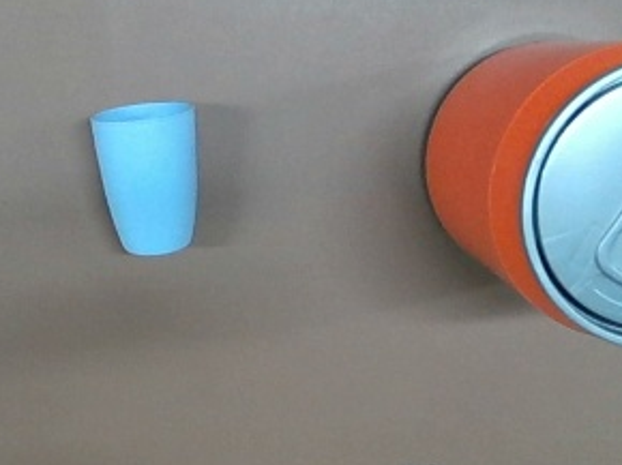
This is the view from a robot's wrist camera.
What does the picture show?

A small light blue cup lies on a plain brownish-grey surface, with an orange can-like object with a silver pull-tab top at the right edge.

So how far is the point at (x=224, y=373) from the cup located at (x=149, y=178) in millimetres?

Around 196 millimeters.

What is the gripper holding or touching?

Nothing that can be seen.

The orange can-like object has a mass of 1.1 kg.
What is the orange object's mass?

The orange can-like object has a mass of 1.1 kg.

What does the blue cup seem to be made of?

Plastic, by the look of it.

Depth of the point at (x=69, y=136) from the viewer in millimetres?

646 millimeters, roughly.

Give me the difference in range between the point at (x=382, y=318) and the cup located at (x=149, y=178), the first being farther. In millimetres, please.

It's 109 millimeters deeper.

If I'm looking through this camera, how far away is the point at (x=406, y=71) in millimetres?

Roughly 655 millimeters from the viewpoint.

